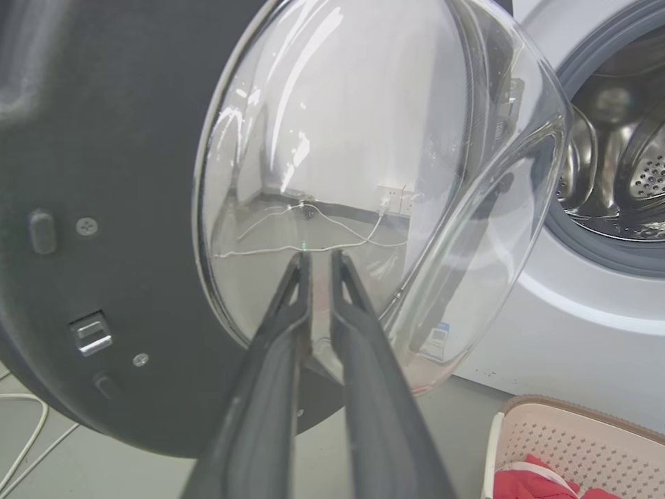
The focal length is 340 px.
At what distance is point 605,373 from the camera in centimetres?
52.8

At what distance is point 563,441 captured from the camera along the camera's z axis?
496mm

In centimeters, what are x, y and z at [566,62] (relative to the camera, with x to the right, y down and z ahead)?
(26.9, -21.6, 37.8)

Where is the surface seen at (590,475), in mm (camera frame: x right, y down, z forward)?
(378, 333, 494)

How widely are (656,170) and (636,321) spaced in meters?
0.429

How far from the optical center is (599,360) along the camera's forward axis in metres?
0.521

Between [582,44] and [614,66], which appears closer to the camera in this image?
[582,44]

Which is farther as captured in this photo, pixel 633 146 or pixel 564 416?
pixel 633 146

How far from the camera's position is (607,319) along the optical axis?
1.608ft

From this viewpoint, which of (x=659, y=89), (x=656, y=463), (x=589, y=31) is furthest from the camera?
(x=659, y=89)

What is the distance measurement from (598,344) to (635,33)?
1.359 ft

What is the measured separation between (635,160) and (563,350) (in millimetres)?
474

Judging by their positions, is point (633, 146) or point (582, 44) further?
point (633, 146)

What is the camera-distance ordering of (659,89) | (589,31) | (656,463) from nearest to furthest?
(589,31)
(656,463)
(659,89)

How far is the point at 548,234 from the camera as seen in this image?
479mm

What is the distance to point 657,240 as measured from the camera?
1.473 feet

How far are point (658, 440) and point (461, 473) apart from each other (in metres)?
0.267

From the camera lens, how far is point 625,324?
480 millimetres

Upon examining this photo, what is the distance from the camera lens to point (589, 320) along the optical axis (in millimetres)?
495

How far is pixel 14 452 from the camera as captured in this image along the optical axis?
608mm

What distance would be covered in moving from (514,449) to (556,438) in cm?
6.3

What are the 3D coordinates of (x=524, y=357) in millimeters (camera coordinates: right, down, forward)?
(323, 181, 576)

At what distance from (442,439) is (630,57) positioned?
0.784 meters
